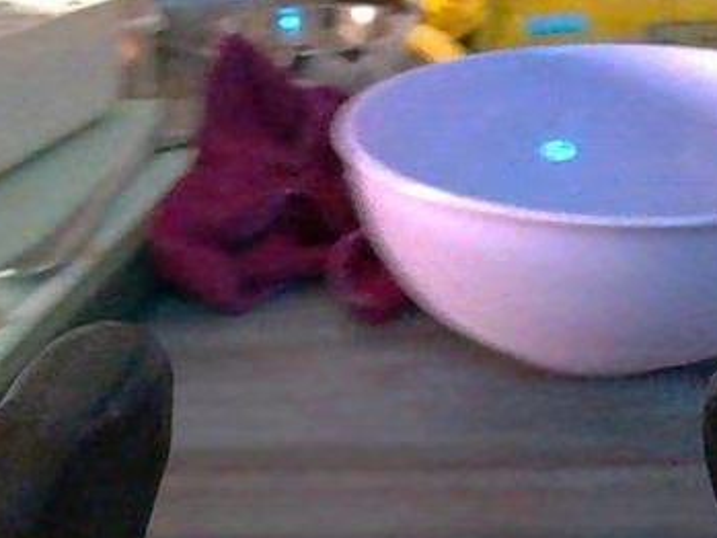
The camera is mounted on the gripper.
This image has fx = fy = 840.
**Question:** Depth reading at the spot at pixel (136,502)? Answer in cm. Just the number.
**Answer:** 8.6

**Question:** How far does the spot at pixel (489,510) lie from the point of view of this shot? Answer in cm. Just the number.
**Answer:** 18.2

**Question:** Report the depth value at the spot at pixel (284,189). Answer in cm. Just the number.
**Answer:** 27.6

**Question:** How far is it from the spot at pixel (179,267) over to the spot at pixel (136,502)? Answer in cm. Just the number.
**Answer:** 18.2

**Question:** If I'm looking through this camera, how far away is the spot at pixel (134,292)? Answer in cm. Just the number.
**Answer:** 26.5

**Question:** The spot at pixel (395,58) farther than the spot at pixel (179,267) by? Answer in cm. Just the number.
**Answer:** 16.3

